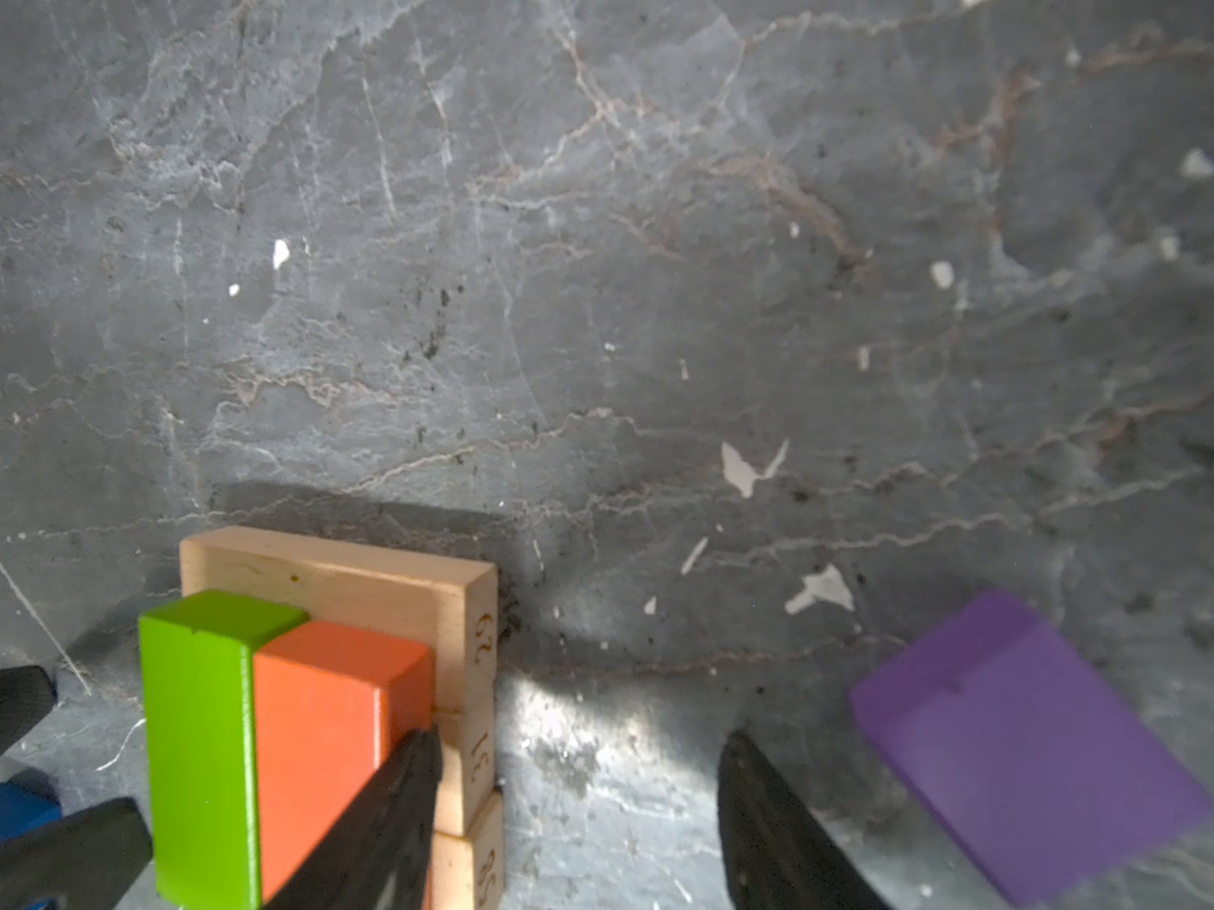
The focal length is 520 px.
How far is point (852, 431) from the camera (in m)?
0.087
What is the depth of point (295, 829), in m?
0.095
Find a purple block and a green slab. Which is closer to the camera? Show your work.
Purple block: at (1057, 791), depth ≈ 7.0 cm
Green slab: at (202, 634), depth ≈ 9.7 cm
Depths: 7.0 < 9.7
Closer to the camera: purple block
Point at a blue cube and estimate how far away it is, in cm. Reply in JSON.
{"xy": [8, 810], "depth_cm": 16.6}
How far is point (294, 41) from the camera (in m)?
0.112
